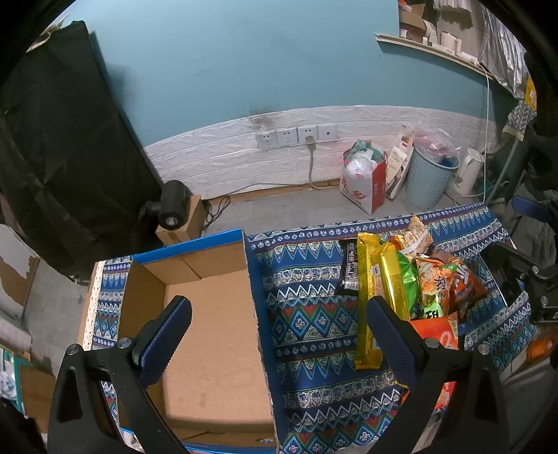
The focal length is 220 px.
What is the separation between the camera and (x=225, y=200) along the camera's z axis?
3.481ft

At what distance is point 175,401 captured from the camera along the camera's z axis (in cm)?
25.2

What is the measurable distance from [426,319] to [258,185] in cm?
92.0

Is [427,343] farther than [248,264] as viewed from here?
No

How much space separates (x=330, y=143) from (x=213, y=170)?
540 mm

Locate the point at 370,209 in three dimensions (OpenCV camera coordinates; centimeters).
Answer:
(40.4, -11.1, 86.8)

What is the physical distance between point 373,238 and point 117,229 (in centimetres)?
80.5

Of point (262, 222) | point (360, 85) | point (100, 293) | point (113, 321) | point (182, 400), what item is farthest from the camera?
point (262, 222)

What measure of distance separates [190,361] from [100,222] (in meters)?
0.565

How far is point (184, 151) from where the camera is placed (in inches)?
32.45

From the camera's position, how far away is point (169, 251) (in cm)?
32.9

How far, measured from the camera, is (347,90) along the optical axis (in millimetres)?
661

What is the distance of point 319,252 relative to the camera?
0.392 m

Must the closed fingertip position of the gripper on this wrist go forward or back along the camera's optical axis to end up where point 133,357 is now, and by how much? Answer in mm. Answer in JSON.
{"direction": "back", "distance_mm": 74}

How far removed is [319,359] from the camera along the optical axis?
0.275 metres

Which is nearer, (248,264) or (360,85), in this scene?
(248,264)

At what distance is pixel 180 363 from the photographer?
0.303 meters

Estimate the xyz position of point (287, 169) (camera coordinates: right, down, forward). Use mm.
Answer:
(48, -304, 955)

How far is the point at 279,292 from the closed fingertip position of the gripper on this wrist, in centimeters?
23.0

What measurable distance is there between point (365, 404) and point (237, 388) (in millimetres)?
200

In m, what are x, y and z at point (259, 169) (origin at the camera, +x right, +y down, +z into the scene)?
(-0.083, -0.301, 0.946)

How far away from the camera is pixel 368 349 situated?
25.7 centimetres

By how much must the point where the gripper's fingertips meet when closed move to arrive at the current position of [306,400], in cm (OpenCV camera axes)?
(4.1, 19.8, 10.3)

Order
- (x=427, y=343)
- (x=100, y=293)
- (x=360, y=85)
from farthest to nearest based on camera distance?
1. (x=360, y=85)
2. (x=100, y=293)
3. (x=427, y=343)

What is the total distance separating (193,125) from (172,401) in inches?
35.02

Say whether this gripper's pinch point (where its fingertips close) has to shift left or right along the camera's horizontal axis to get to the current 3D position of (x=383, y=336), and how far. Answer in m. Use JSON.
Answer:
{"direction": "right", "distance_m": 0.049}

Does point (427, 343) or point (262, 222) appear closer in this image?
point (427, 343)
